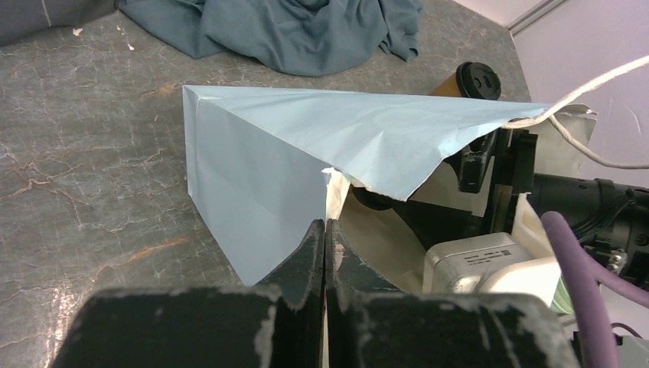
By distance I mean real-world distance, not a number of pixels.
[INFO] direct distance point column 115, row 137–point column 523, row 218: 36 centimetres
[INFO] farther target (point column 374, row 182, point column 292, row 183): point column 292, row 183
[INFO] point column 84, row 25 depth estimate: 34 centimetres
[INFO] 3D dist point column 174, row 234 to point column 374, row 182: 26 centimetres
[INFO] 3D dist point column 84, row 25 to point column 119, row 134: 12 centimetres
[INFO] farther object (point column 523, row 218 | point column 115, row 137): point column 115, row 137
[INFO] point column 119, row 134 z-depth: 33 centimetres
